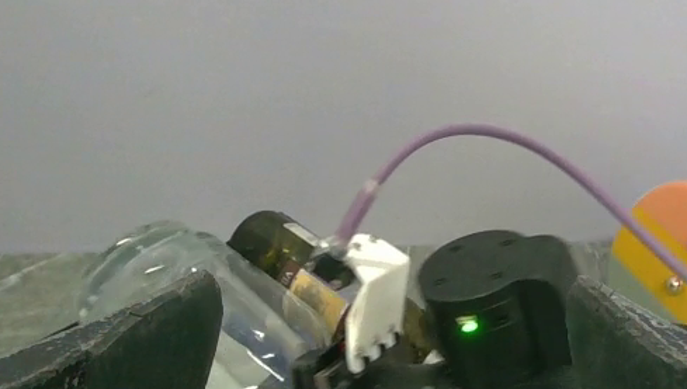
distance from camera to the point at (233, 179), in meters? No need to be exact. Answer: 0.77 meters
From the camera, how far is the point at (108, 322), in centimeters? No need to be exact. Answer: 11 centimeters
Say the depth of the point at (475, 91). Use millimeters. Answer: 765 millimeters
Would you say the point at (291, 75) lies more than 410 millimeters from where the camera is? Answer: yes
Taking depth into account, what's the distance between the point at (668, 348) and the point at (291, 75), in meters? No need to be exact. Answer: 0.65 meters
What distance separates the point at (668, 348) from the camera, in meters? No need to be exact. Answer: 0.09 meters
